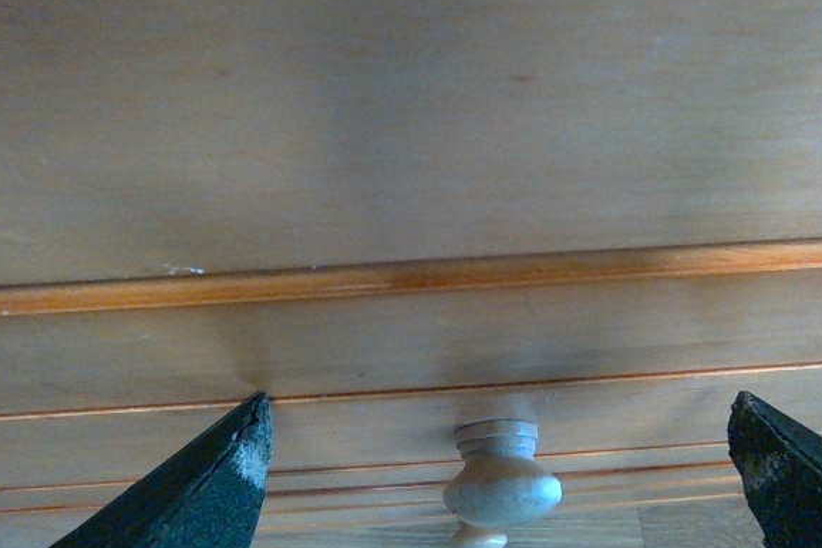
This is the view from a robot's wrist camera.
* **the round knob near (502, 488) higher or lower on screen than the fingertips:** lower
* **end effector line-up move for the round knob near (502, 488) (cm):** right by 0, then down by 3
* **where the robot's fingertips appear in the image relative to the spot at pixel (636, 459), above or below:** above
